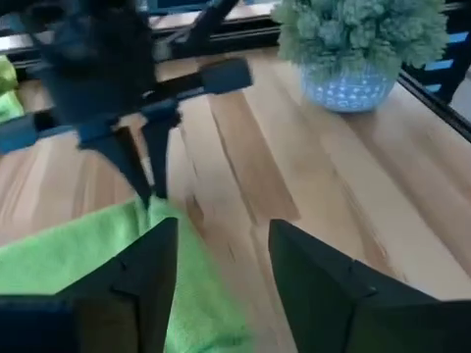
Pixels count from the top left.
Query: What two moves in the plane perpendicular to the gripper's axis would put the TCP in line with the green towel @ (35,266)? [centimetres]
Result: left 12.1 cm; down 7.2 cm
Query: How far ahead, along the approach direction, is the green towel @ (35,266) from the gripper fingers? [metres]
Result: 0.082 m
